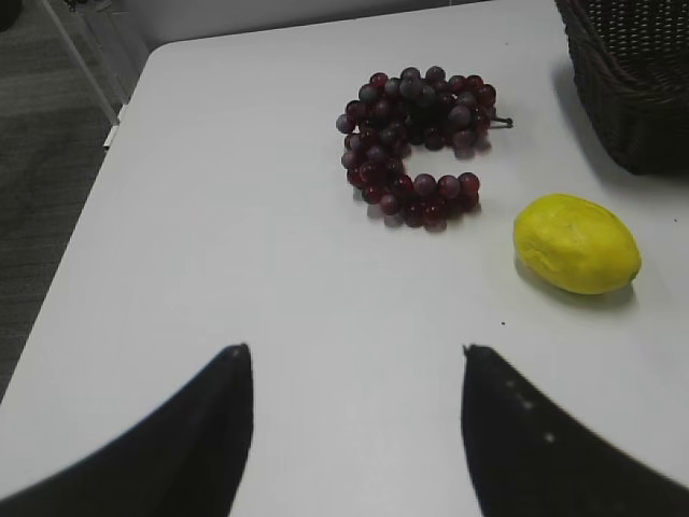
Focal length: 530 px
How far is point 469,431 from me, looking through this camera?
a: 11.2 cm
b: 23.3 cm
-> a
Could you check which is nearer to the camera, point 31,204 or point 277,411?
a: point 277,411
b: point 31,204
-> a
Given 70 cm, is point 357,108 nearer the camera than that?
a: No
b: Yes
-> b
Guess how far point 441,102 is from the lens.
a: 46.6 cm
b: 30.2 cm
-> a
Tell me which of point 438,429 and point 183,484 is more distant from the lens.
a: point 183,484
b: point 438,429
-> b
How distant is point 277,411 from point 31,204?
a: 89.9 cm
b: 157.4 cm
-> b
